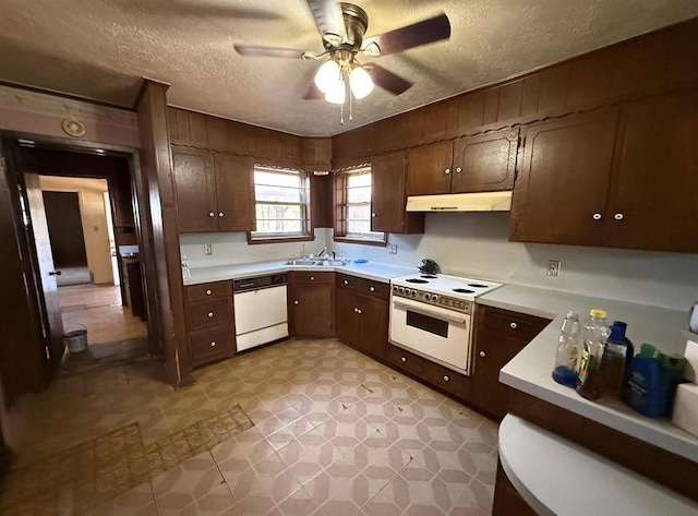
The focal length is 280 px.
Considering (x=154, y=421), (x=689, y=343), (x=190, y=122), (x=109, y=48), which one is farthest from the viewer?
(x=190, y=122)

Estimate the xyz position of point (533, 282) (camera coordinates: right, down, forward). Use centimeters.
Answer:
(155, 20, 236)

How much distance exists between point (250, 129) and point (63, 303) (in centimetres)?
477

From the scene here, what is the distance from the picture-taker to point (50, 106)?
231cm

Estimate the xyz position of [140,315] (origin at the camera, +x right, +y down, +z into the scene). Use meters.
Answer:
(-3.16, 0.87, 4.27)

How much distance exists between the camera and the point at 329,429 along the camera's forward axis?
206 cm

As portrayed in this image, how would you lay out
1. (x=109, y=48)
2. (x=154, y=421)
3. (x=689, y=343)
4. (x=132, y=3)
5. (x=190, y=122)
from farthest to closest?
1. (x=190, y=122)
2. (x=154, y=421)
3. (x=109, y=48)
4. (x=132, y=3)
5. (x=689, y=343)

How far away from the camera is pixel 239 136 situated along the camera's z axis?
3105 mm

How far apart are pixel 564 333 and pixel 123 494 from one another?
236cm

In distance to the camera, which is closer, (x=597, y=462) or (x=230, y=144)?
(x=597, y=462)

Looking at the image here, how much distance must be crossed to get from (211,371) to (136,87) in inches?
101

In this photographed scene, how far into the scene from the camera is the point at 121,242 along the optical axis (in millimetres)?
4320

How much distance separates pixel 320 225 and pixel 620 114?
313 centimetres

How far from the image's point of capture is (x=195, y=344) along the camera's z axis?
9.02 feet

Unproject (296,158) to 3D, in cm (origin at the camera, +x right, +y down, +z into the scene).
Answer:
(-68, -128, 363)

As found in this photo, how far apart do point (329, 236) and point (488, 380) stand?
276 cm

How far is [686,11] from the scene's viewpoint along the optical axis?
141 cm

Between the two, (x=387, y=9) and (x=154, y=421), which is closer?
(x=387, y=9)

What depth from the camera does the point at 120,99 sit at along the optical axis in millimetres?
2482

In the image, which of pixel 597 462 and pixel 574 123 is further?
pixel 574 123

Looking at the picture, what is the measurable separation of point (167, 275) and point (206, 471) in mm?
1498

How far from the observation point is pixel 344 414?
2213 mm

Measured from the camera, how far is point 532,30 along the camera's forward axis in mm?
1560
